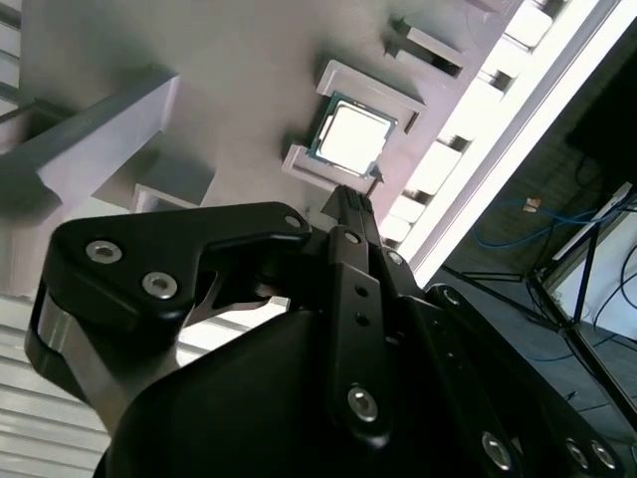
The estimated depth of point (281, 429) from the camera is 0.06 m.
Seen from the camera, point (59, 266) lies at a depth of 0.07 m.
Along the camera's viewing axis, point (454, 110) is 0.22 m out.
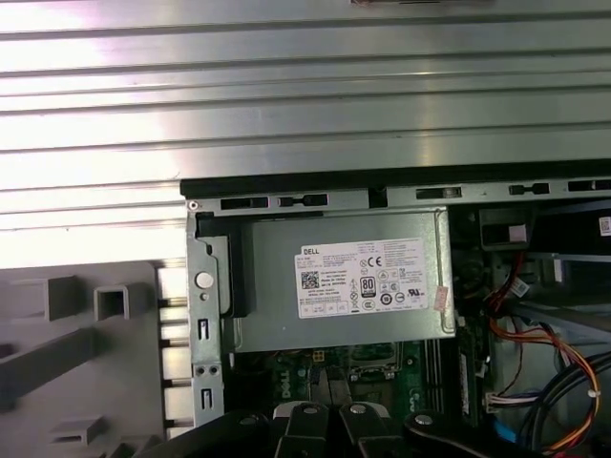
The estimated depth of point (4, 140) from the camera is 0.38 m.
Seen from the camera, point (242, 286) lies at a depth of 0.21 m.
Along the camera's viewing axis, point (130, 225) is 0.38 m out.
